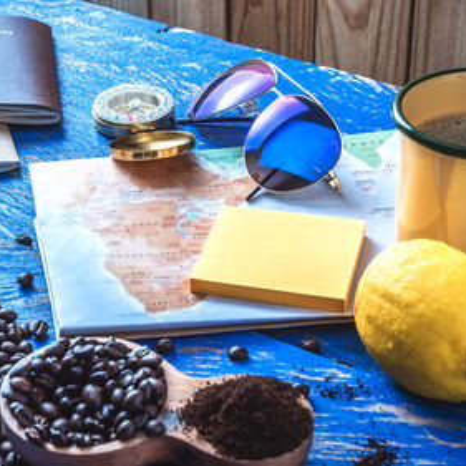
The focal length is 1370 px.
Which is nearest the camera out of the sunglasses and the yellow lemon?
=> The yellow lemon.
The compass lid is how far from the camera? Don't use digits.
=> Eight hundred eighty-eight millimetres.
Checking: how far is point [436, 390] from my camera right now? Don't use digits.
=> Six hundred eighty-five millimetres.
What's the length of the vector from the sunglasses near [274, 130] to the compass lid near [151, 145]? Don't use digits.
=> Eighty-three millimetres.
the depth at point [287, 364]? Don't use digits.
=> Seven hundred twenty-six millimetres.
